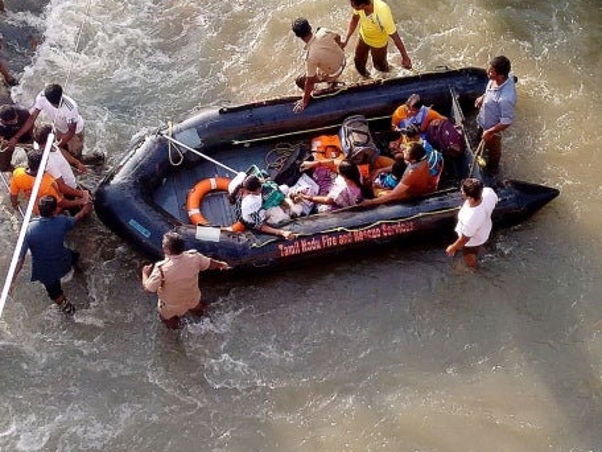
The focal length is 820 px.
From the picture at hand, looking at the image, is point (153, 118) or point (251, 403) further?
point (153, 118)

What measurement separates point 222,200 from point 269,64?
7.84 feet

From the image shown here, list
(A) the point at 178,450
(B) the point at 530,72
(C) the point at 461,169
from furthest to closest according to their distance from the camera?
(B) the point at 530,72, (C) the point at 461,169, (A) the point at 178,450

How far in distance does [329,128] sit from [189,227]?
6.06 ft

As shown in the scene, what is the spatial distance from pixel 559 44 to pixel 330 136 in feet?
10.7

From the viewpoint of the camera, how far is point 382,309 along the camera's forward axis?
24.9 ft

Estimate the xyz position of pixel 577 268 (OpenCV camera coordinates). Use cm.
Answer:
(248, 39, 792)

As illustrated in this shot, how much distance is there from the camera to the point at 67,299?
745 centimetres

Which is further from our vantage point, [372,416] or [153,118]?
[153,118]

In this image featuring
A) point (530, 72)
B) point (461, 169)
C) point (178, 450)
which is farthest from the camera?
point (530, 72)

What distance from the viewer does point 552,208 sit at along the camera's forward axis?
27.2 feet

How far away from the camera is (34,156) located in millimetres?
6817

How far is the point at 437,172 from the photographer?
7.59m

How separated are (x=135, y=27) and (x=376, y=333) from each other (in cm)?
496

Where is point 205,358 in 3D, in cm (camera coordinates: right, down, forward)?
(-85, 118, 721)

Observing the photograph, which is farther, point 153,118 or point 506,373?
point 153,118

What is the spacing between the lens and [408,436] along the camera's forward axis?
6880 mm

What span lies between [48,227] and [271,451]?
2.58 meters

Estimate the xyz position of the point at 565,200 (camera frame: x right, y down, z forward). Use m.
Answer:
(2.51, -0.25, 8.36)

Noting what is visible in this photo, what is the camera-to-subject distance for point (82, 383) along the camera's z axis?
7.02 meters

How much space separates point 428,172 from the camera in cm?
739

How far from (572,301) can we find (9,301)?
5126mm

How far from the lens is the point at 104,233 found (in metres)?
7.95
